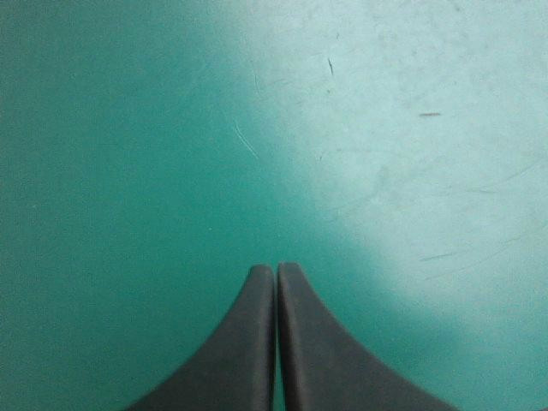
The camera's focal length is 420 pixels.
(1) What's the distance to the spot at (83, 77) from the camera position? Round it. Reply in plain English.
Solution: That's 22 cm.
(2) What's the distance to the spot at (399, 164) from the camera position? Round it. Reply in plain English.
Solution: That's 19 cm.
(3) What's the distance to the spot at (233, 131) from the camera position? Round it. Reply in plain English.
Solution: That's 21 cm.
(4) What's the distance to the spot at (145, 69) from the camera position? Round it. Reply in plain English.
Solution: That's 22 cm.
